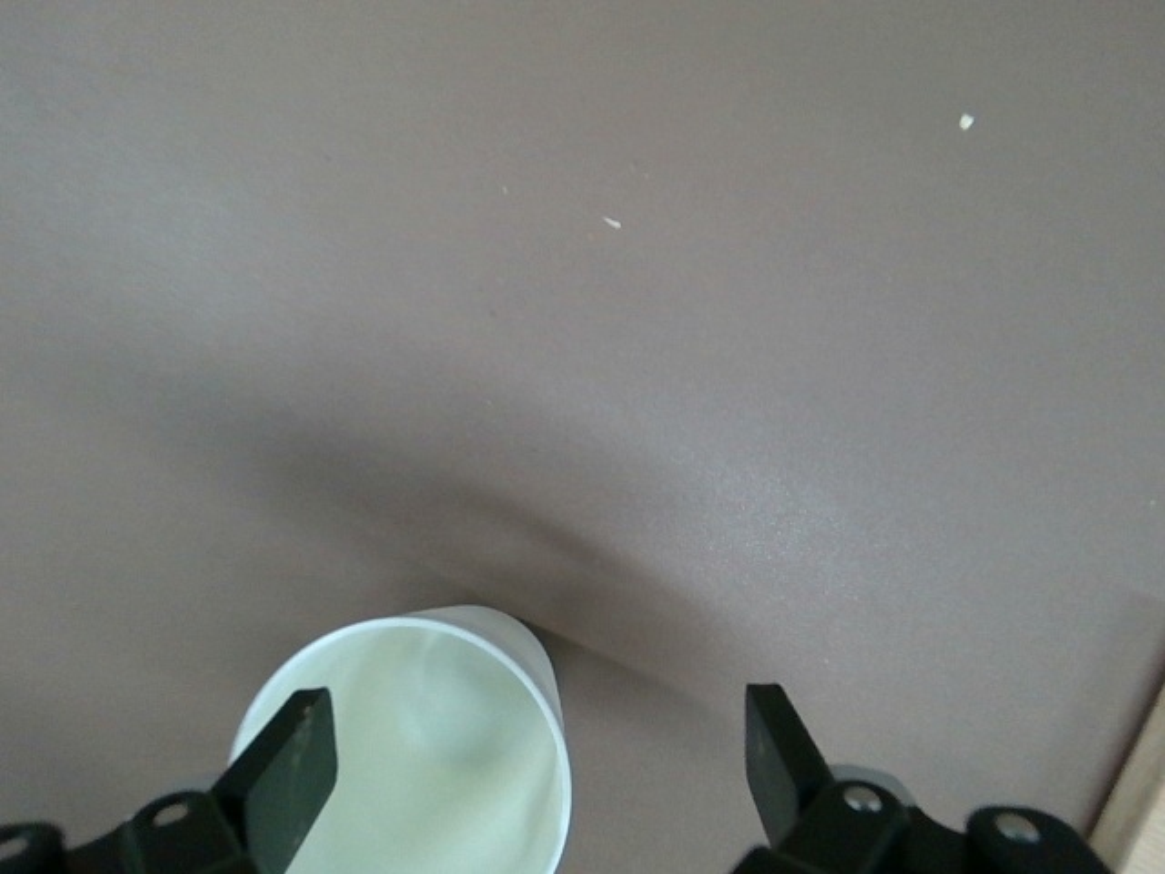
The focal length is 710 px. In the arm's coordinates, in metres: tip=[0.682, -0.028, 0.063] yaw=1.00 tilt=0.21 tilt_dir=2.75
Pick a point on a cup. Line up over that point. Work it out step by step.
Cup: at (450, 745)
Spot straight below the gripper: (543, 688)
Error right in the picture ≈ -0.036 m
Error up in the picture ≈ -0.034 m
Picture right, in the arm's axes = (cos(yaw), sin(yaw)) = (cos(1.00), sin(1.00)) = (0.540, 0.841)
Picture up, in the arm's axes = (-sin(yaw), cos(yaw)) = (-0.841, 0.540)
Move = error right * picture right + error up * picture up = -0.036 * (0.540, 0.841) + (-0.034) * (-0.841, 0.540) = (0.009, -0.049) m
Goal = tip + move = (0.682, -0.028) + (0.009, -0.049) = (0.691, -0.077) m
Distance to move = sqrt(0.009^2 + (-0.049)^2) = 0.050 m
Already lined up (within 0.02 m)? 0.050 >= 0.02, so no
